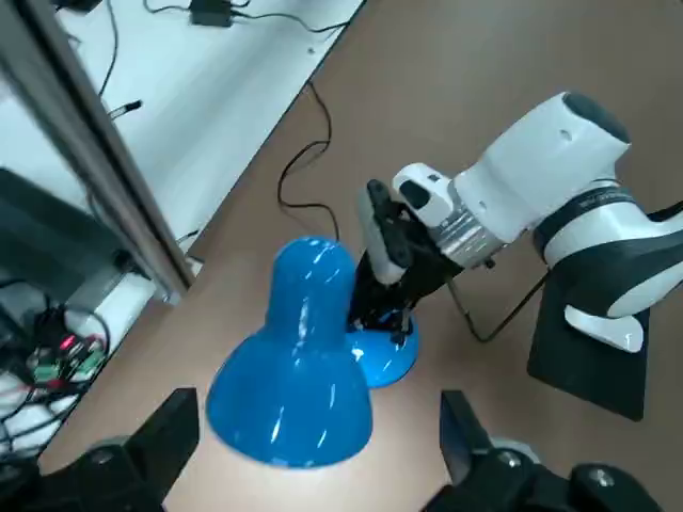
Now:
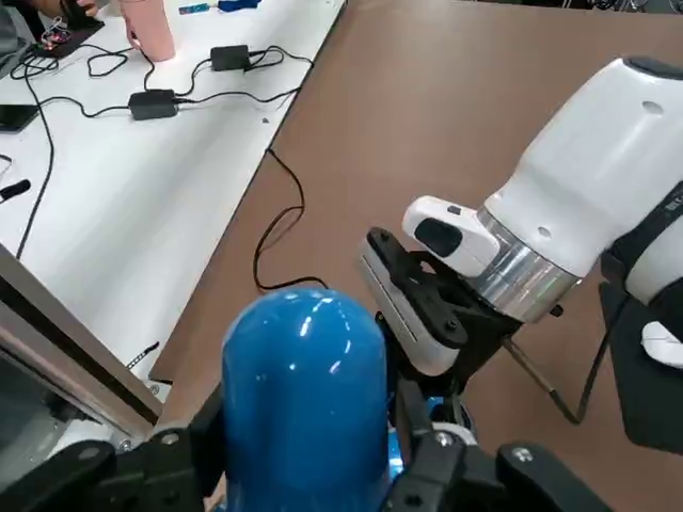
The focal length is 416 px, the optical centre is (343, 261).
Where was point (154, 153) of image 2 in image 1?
[207, 63]
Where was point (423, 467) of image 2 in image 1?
on the gripper
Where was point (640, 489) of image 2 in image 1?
[523, 400]
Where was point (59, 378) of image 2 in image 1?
[137, 238]
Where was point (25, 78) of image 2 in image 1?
out of view
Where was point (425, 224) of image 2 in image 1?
[407, 184]
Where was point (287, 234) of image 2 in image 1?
[311, 162]
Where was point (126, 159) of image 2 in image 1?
[182, 64]
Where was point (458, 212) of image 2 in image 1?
[435, 180]
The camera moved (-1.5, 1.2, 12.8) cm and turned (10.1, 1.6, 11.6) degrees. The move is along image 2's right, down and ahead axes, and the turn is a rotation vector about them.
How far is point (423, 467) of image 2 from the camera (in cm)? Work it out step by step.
In image 1: it moves with the camera, so can't triangulate
Depth by eye ≈ 8.9 cm
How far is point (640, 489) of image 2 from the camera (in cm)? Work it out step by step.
In image 1: (523, 400)
Lens distortion: small
Without the rotation = (523, 400) rotated by (-10.1, -1.6, -11.6) degrees = (555, 443)
Shift in x = 555 − 640 = -85 px
Pixels from centre = 555 − 343 = 212 px
Depth = (focal length × move right − pixels from centre × move ahead) ÷ shift = (416 × (-1.5) − 212 × 12.8) ÷ (-85) = (-624 − 2713.6) ÷ (-85) = -3337.6 ÷ (-85) = 39.3 cm
